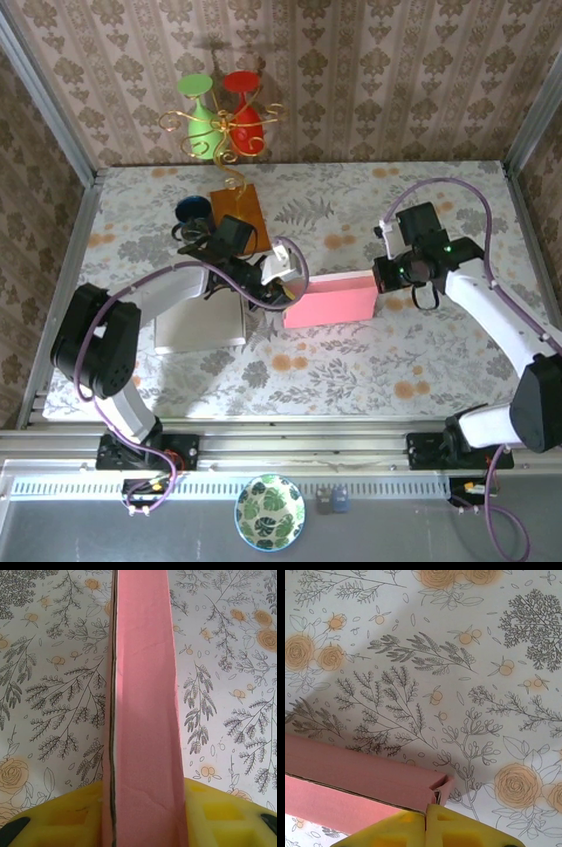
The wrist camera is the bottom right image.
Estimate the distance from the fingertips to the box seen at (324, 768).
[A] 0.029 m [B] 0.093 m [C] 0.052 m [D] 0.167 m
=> C
